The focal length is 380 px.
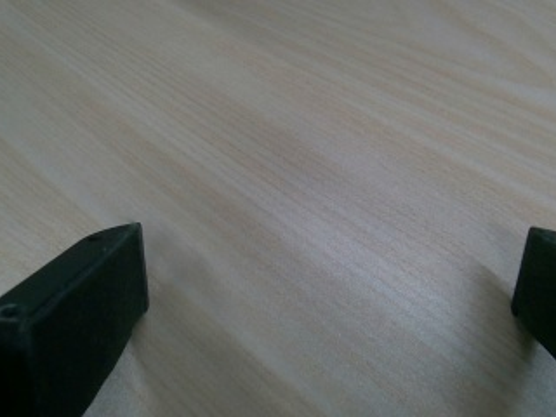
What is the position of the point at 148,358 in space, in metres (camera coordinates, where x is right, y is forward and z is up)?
(-0.032, 0.094, -0.037)

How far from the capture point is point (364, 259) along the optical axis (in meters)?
0.104

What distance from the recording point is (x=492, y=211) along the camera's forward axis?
10.9 centimetres

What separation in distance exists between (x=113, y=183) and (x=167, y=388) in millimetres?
61

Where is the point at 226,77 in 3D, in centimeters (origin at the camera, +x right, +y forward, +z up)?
(-1.8, 13.5, 4.7)

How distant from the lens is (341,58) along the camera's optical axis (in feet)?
0.451

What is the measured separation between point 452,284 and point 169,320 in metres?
0.075

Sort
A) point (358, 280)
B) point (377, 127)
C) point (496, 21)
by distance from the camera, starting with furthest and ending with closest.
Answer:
point (496, 21) > point (377, 127) > point (358, 280)

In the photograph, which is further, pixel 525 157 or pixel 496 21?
pixel 496 21

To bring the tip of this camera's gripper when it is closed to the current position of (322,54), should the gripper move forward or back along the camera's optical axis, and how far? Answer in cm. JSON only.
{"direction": "forward", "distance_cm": 2.7}

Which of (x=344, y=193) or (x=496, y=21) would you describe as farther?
(x=496, y=21)

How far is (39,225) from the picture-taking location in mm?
111

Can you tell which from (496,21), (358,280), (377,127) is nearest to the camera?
(358,280)

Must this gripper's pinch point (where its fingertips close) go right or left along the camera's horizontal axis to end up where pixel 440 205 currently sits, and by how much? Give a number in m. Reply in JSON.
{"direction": "right", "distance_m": 0.035}

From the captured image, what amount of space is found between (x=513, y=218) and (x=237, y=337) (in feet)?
0.281

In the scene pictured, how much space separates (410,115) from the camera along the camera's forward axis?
12.5cm

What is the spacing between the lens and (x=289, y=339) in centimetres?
9.5

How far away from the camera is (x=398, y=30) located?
14.3 centimetres

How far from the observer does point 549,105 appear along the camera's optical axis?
0.412ft

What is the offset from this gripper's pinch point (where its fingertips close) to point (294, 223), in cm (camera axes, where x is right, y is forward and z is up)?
(-0.8, -0.3, 0.2)

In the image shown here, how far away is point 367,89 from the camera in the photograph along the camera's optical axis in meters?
0.131

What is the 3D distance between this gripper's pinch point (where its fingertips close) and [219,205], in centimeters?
3.1

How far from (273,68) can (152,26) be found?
0.053m

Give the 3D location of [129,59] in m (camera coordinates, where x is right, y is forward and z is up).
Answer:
(-0.054, 0.140, 0.054)

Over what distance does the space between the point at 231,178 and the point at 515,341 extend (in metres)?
0.089

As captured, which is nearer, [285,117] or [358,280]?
[358,280]

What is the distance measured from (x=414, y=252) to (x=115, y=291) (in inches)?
2.99
